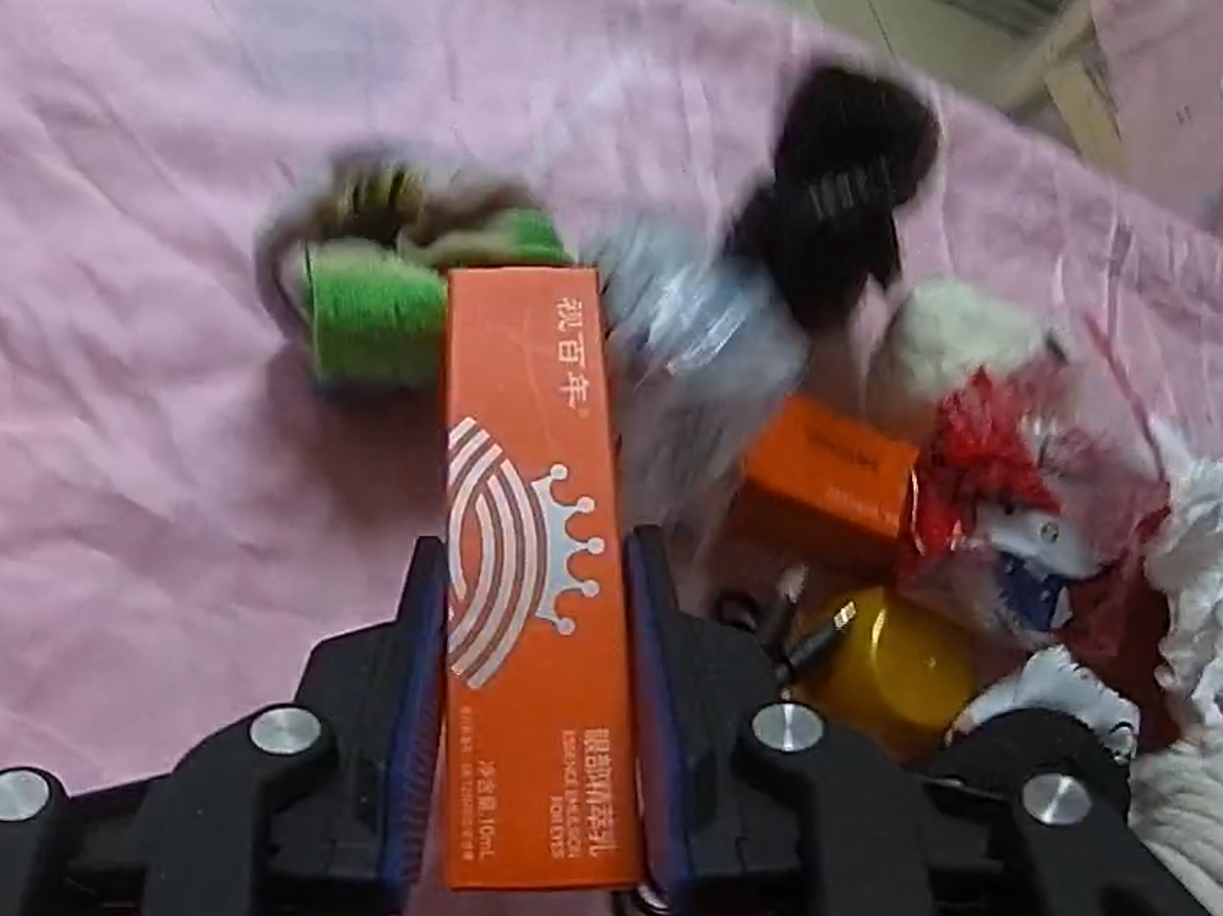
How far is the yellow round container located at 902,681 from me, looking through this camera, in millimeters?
157 mm
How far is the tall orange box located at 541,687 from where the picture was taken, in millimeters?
103 mm
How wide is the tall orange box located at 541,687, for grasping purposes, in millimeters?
22 mm
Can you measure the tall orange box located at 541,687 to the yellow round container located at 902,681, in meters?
0.094 m
